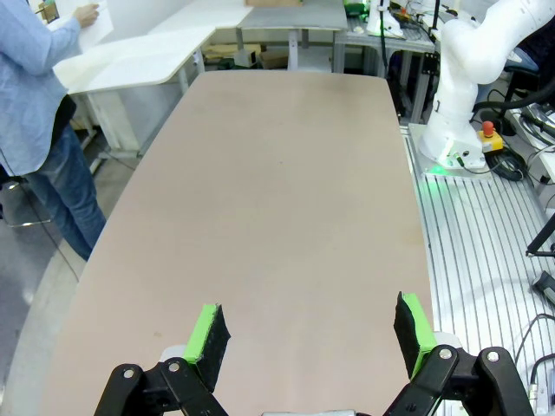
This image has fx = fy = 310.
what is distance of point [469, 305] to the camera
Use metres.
0.563 m
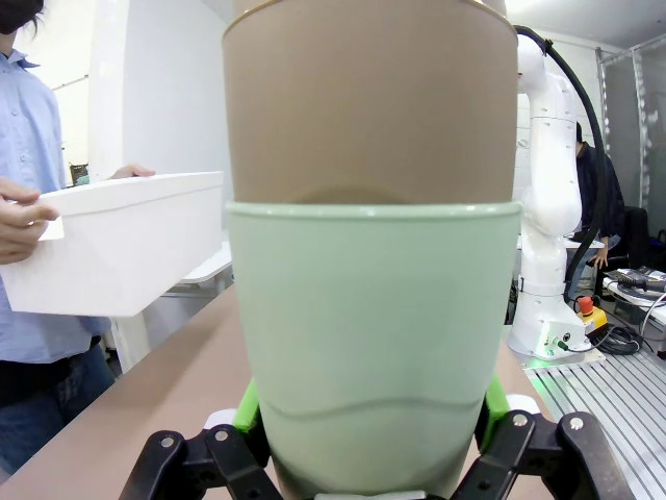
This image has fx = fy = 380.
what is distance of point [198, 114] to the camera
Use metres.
2.571 m
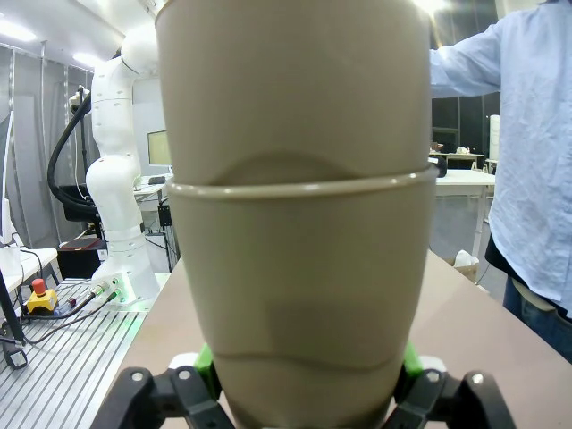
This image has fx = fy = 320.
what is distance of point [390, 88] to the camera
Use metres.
0.064 m
